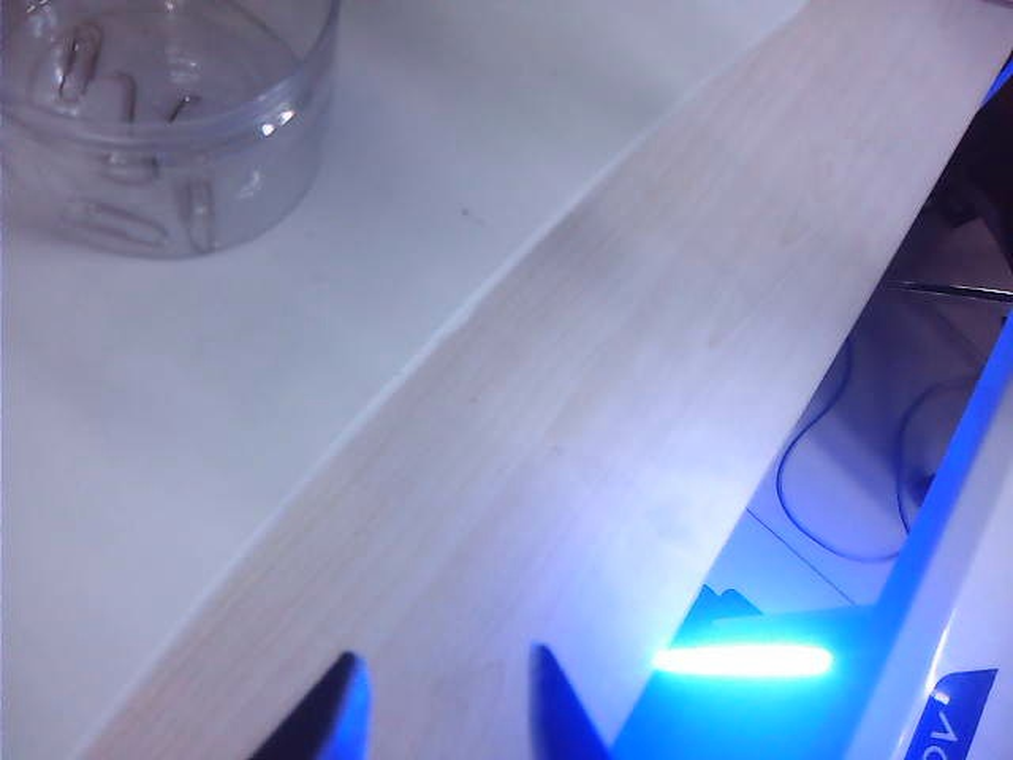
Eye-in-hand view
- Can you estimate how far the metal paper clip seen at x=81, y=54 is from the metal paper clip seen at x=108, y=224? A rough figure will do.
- about 6 cm
